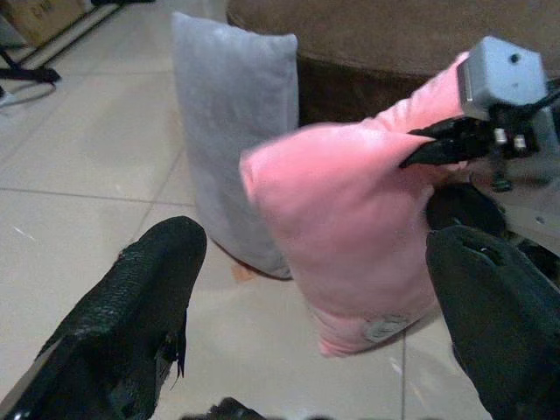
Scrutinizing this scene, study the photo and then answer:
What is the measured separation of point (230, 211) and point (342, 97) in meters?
0.24

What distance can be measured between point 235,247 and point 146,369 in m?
0.58

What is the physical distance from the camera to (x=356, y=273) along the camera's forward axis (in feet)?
1.46

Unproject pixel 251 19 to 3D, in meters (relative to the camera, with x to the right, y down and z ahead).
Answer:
(-0.050, -0.274, 0.515)

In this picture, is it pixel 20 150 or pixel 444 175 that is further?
pixel 20 150

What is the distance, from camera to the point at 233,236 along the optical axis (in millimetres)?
621

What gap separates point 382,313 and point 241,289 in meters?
0.28

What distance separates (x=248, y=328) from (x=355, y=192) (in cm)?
37.6

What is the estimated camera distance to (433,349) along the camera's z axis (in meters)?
0.58

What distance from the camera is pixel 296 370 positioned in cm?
58.0

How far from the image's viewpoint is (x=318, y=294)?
496 millimetres

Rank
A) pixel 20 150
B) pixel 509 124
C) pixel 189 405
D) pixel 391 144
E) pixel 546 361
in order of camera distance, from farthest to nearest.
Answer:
pixel 20 150, pixel 189 405, pixel 391 144, pixel 509 124, pixel 546 361

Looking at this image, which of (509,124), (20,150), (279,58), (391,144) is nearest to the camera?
(509,124)

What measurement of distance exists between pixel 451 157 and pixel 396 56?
0.533 ft

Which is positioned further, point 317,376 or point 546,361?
point 317,376

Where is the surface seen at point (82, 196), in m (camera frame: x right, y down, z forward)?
(-0.510, -0.032, 0.891)

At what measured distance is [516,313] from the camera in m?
0.07

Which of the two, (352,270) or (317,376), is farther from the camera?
(317,376)

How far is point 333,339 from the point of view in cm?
56.8

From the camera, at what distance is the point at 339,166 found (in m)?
0.36

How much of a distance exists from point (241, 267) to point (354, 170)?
41.7 cm

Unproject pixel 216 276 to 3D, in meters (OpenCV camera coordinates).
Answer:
(-0.136, 0.131, 0.702)

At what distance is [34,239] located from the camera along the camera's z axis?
83.1cm
